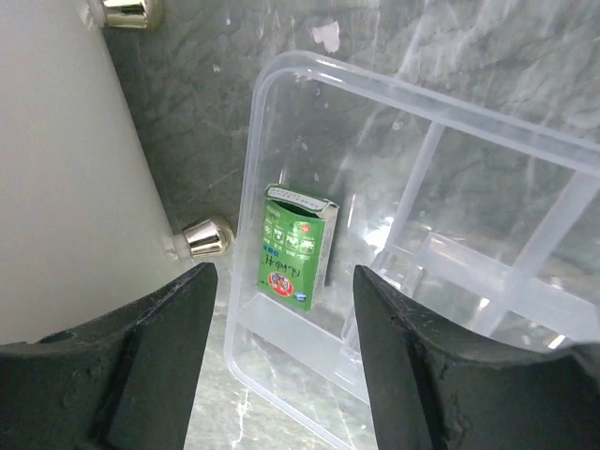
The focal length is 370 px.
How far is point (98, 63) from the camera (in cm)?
15.1
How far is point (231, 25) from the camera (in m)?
0.170
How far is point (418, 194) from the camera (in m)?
0.157
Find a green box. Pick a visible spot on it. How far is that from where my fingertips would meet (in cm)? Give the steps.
Where the fingertips would meet: pixel (301, 273), depth ≈ 14.9 cm
Green box: pixel (292, 248), depth ≈ 17.4 cm
Ahead = object depth − fingertip depth = 17.4 − 14.9 = 2.5 cm
Right of the fingertips ≈ -0.4 cm
Down from the fingertips ≈ -0.9 cm
Distance = √(ahead² + right² + down²) = √(2.5² + (-0.4)² + (-0.9)²) = 2.7 cm
